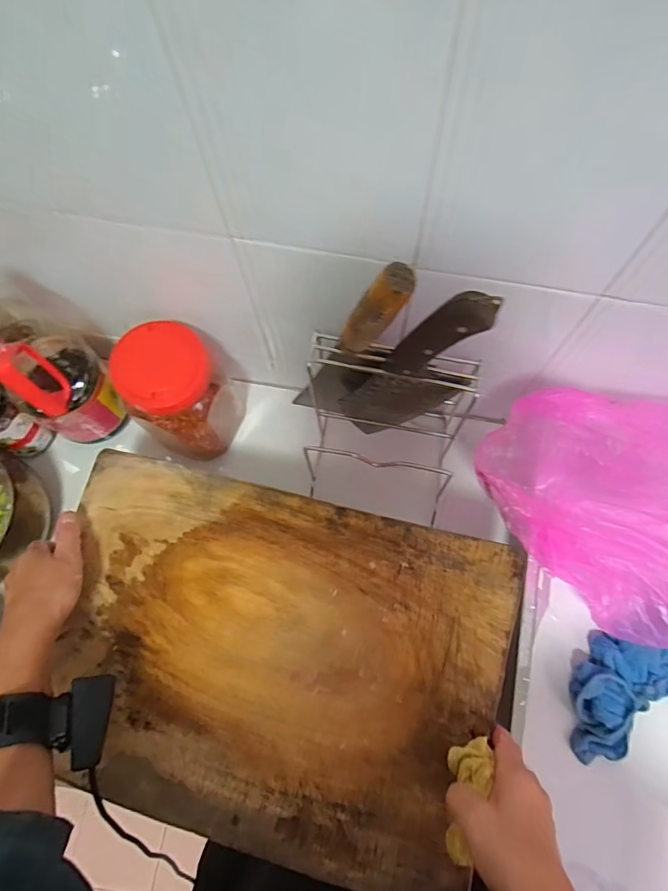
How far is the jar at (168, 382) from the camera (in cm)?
55.6
